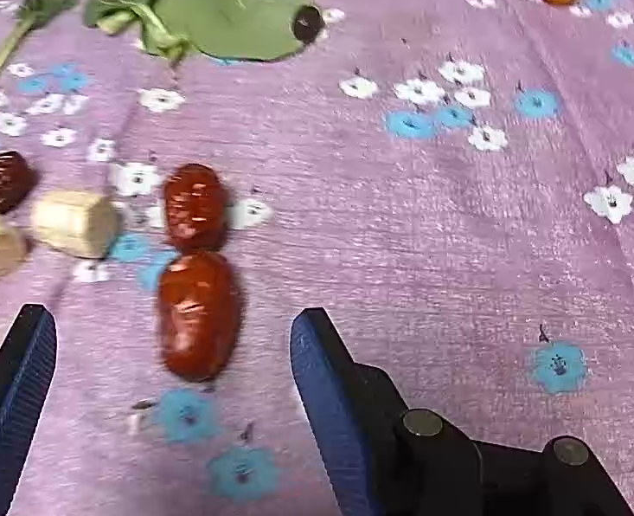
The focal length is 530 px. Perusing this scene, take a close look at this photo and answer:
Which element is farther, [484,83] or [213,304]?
[484,83]

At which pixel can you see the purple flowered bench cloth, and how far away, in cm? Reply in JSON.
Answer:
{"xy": [482, 205], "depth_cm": 23.6}

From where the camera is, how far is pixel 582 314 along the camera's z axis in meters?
0.198

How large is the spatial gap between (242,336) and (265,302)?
1.7 cm

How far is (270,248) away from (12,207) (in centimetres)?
14.2

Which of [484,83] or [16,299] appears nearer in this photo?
[16,299]

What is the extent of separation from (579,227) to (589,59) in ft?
0.486

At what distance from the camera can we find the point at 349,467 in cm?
7.8

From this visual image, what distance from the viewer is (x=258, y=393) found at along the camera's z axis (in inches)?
7.34

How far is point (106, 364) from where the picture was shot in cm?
19.3

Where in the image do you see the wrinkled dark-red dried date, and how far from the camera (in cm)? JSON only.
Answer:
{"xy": [198, 315], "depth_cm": 18.0}

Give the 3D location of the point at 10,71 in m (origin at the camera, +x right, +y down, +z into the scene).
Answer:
(-0.231, -0.141, 0.339)

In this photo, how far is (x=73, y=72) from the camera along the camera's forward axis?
0.328 meters

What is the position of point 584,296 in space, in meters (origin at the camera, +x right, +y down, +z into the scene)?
(0.113, 0.019, 0.203)

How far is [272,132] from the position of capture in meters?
0.274

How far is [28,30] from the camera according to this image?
1.242ft

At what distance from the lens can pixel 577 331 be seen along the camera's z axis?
19.4cm

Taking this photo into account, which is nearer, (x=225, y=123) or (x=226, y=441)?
(x=226, y=441)
